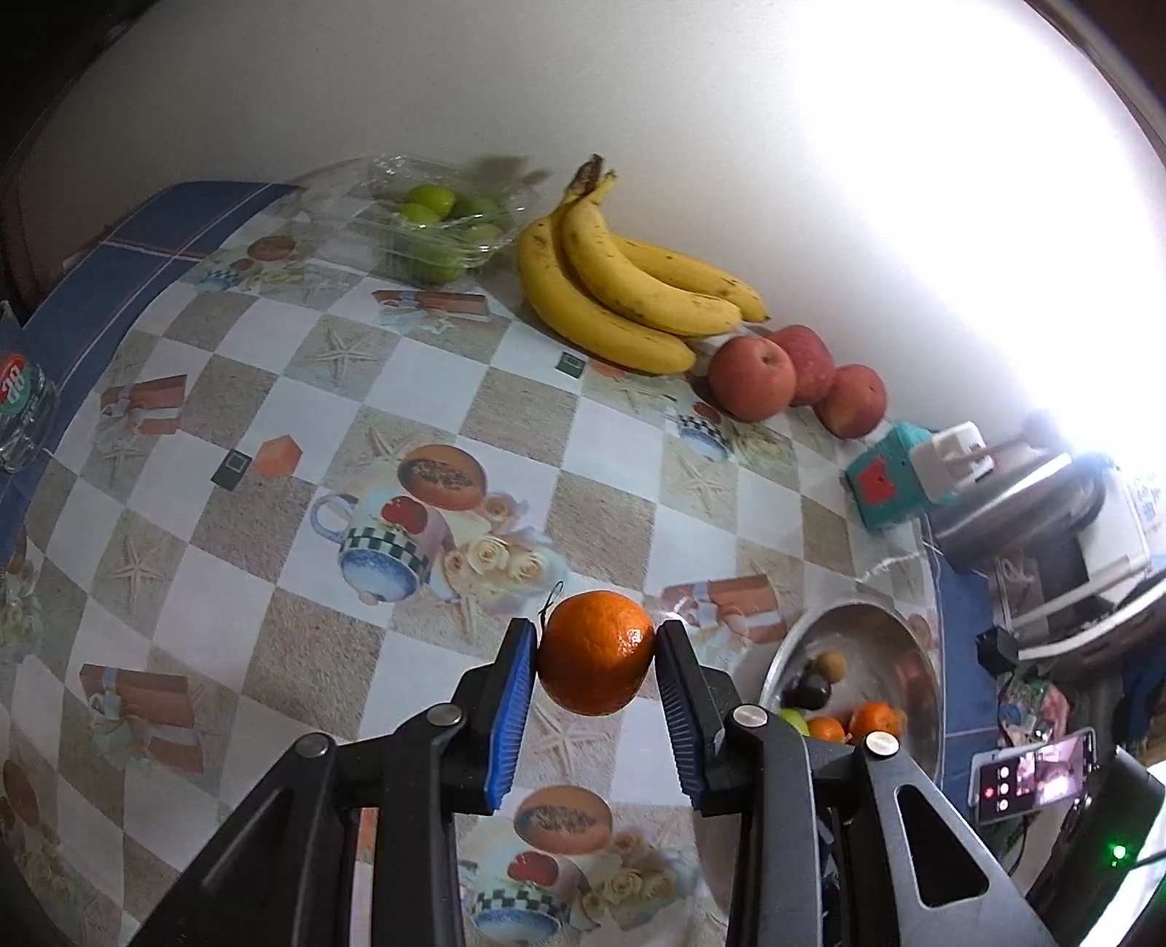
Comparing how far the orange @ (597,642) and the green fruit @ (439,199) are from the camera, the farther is the green fruit.
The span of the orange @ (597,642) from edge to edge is 2.9 cm.
